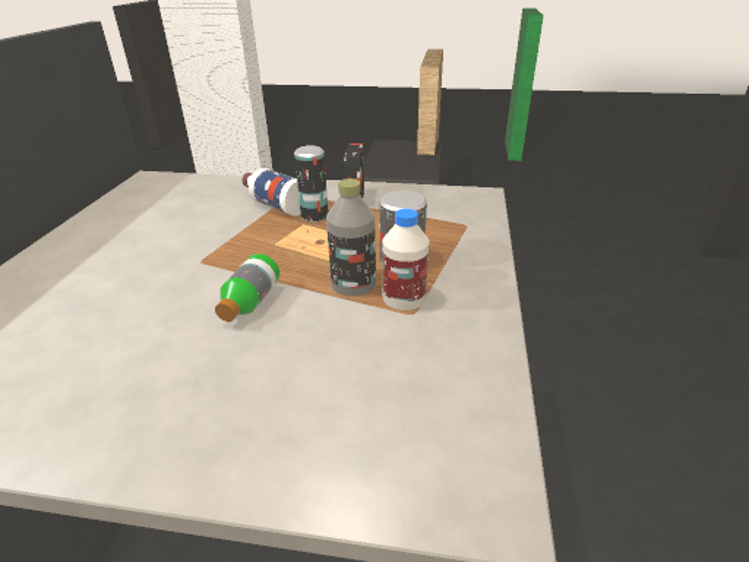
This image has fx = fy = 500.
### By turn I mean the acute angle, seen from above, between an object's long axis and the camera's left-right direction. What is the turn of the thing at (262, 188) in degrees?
40°.

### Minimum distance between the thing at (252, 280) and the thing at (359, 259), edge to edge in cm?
7.6cm.

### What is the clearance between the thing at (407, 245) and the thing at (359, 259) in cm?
1.9cm.

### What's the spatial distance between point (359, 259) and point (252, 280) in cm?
15.2cm.

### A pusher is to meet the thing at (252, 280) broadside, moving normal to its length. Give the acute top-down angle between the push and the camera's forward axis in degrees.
74°.

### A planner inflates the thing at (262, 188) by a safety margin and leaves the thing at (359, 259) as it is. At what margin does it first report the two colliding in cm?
22.0cm.

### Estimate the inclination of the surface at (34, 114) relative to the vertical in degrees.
0°.

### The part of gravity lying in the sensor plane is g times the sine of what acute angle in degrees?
56°.

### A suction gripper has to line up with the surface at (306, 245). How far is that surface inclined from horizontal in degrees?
2°.

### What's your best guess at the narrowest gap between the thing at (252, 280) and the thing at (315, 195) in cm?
21.0cm.

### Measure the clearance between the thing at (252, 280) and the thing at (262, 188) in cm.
21.0cm.

